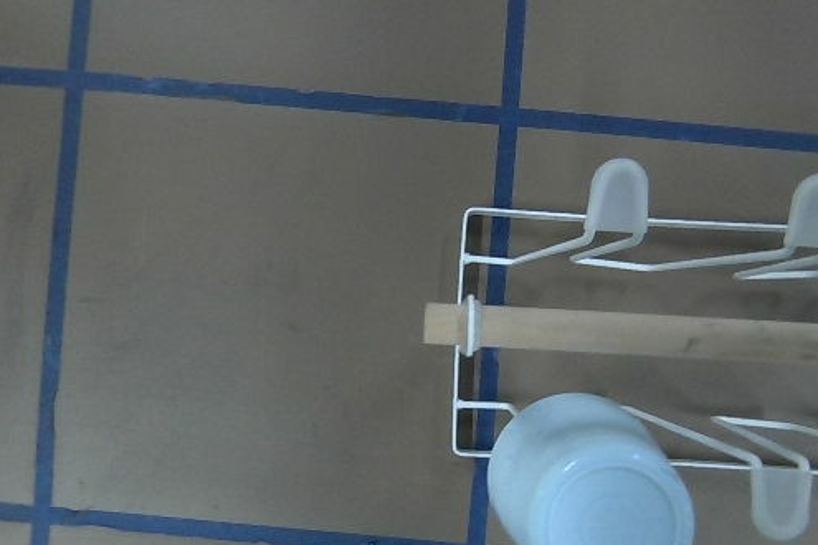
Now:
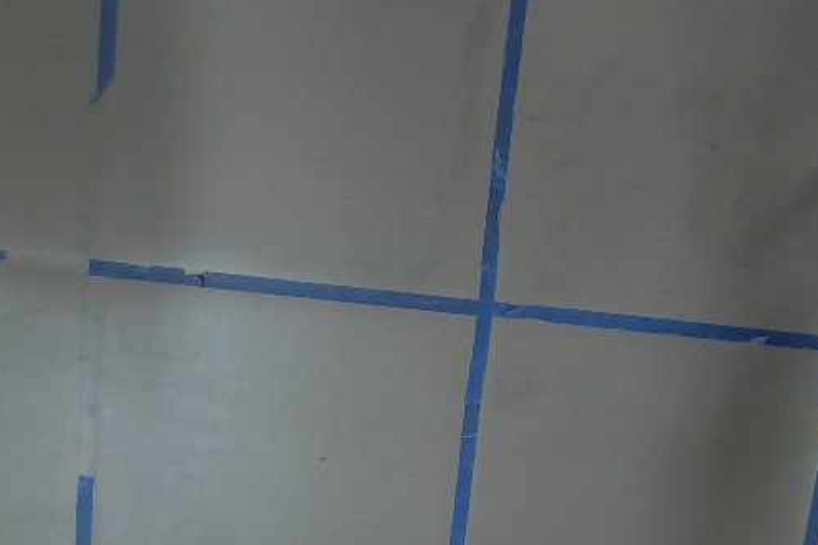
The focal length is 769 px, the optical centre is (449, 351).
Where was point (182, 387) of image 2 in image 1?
out of view
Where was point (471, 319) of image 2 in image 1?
[25, 528]
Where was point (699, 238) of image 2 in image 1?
[286, 430]
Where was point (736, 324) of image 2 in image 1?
[336, 530]
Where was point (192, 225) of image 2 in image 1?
out of view
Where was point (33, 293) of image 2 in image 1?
out of view
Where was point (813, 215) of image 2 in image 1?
[417, 401]
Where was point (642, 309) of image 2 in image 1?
[224, 514]
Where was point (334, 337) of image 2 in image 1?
out of view
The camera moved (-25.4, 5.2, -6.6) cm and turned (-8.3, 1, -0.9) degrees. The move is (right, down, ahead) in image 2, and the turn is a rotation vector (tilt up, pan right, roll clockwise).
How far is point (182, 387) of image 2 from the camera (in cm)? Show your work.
Match in image 1: out of view, so can't triangulate
Depth by eye ~ 49.4 cm
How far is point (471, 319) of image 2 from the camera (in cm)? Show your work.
Match in image 1: (25, 528)
Lens distortion: small
With the camera's turn undone = (25, 528) rotated by (8.3, -1, 0.9) degrees = (15, 408)
Shift in x = 15 - 471 = -456 px
Pixels from centre = 15 - 449 = -434 px
Depth = (focal length * move right - pixels from centre * move ahead) / shift = (769 * (-25.4) - (-434) * (-6.6)) / (-456) = (-19532.6 - 2864.4) / (-456) = -22397 / (-456) = 49.1 cm
